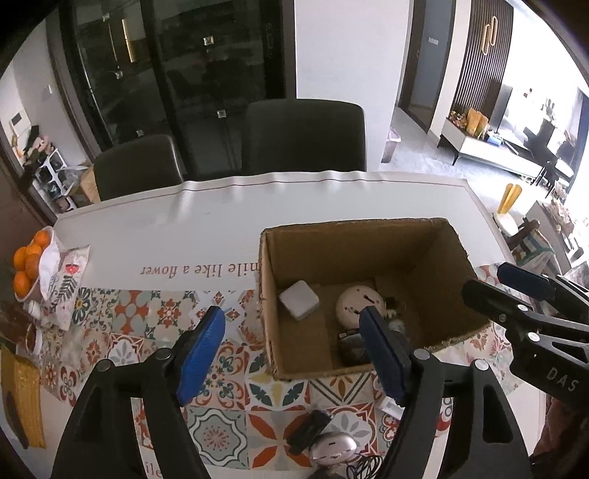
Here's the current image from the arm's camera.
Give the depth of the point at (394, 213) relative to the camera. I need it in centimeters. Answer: 45.2 cm
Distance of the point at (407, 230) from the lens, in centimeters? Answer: 25.1 cm
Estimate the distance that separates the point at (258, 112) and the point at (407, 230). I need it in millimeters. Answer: 558 mm
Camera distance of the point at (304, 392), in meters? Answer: 0.272 m
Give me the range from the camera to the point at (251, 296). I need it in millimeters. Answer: 358 mm
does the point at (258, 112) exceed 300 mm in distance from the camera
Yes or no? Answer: yes
